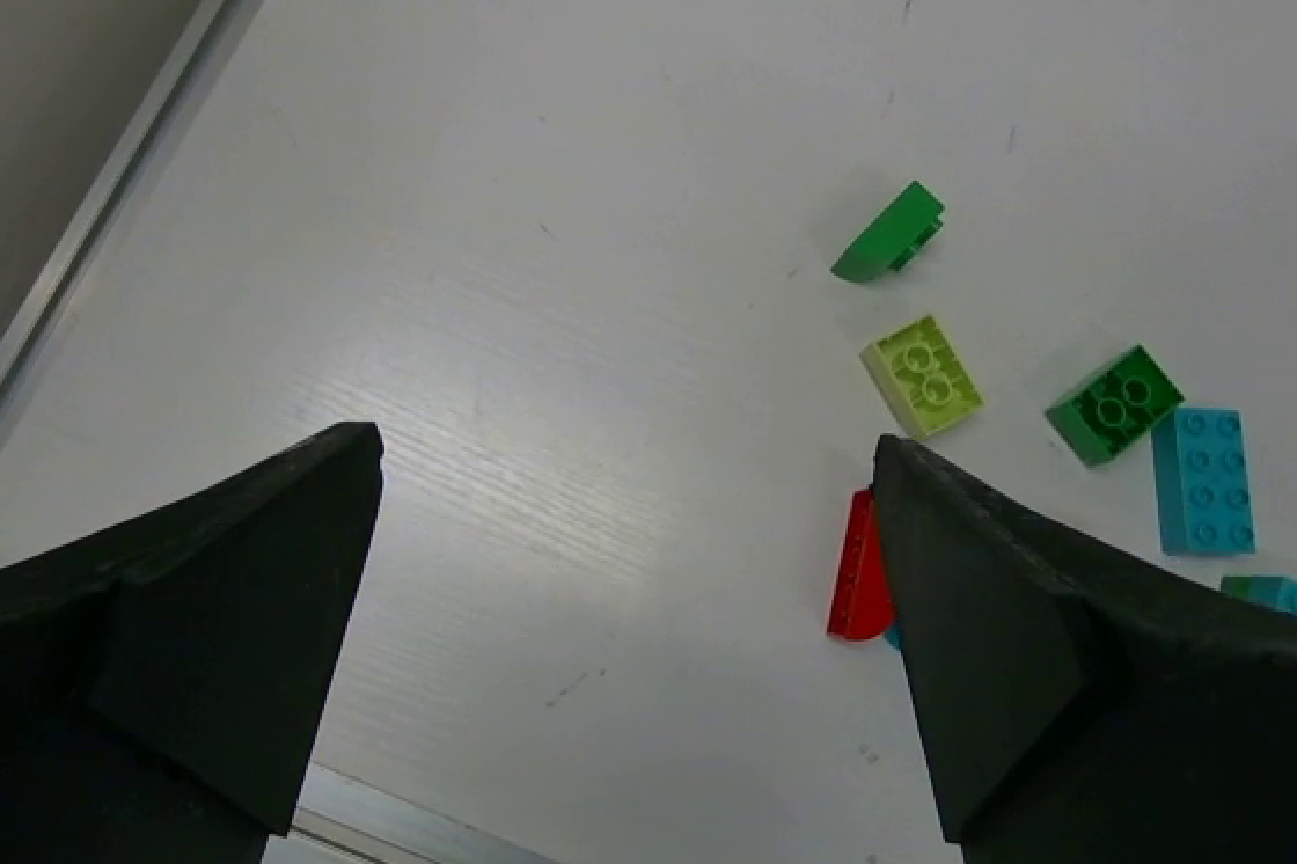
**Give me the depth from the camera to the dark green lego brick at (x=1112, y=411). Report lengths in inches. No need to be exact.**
16 in

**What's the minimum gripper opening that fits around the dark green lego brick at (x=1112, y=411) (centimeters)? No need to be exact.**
4 cm

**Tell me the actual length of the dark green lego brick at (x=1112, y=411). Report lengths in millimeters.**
52 mm

